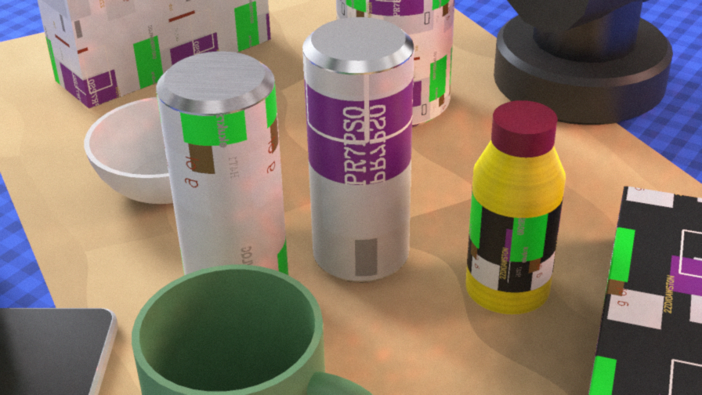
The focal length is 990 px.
Question: Depth of the can at (360, 146) from the viewer? Reply in plain English.
Answer: It's roughly 47.4 cm from the lens.

Question: I want to know how far pixel (628, 55) is from the camera. Reply in plain English.
Answer: 65.8 cm from the camera.

Question: Farther one, pixel (160, 190) or pixel (559, 180)? Reply in plain English.
Answer: That would be pixel (160, 190).

Question: does the camera sit more than 30 cm from the bottle at (515, 211)
Answer: yep

Question: What depth does the camera see pixel (422, 322) at? Reply in plain English.
Answer: It's about 50.6 cm away.

